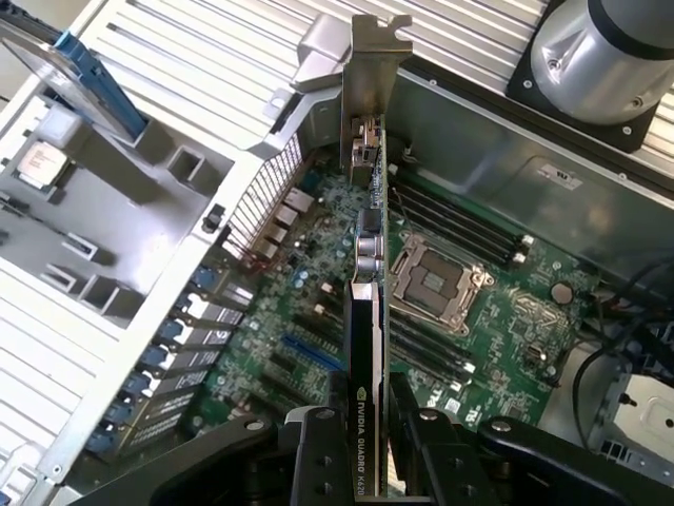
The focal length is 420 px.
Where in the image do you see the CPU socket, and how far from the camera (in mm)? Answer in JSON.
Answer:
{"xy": [437, 278], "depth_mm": 401}

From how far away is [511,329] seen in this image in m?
0.39

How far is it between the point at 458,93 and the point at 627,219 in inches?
6.27

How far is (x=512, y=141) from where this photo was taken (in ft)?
0.95

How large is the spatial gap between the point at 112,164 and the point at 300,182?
0.562 feet

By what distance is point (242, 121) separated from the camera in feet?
1.52

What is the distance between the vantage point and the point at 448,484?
81mm

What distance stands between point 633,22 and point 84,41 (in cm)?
57.2

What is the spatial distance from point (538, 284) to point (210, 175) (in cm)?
34.6

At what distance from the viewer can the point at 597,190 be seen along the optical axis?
0.972 feet

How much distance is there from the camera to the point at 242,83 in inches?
18.69

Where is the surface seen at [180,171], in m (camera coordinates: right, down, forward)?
(-0.159, -0.087, 0.420)

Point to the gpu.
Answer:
(363, 242)

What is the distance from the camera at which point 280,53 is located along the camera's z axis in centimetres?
48.3

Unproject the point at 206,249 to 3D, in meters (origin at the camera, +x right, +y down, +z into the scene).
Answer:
(-0.081, -0.005, 0.259)

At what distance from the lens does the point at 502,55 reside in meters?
0.48

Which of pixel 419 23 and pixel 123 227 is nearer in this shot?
pixel 123 227

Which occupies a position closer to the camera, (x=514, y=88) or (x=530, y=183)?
(x=530, y=183)

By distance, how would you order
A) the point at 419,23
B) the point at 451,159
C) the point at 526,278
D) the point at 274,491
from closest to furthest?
the point at 274,491
the point at 451,159
the point at 526,278
the point at 419,23

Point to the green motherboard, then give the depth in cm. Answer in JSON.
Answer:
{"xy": [317, 317], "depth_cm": 39.4}
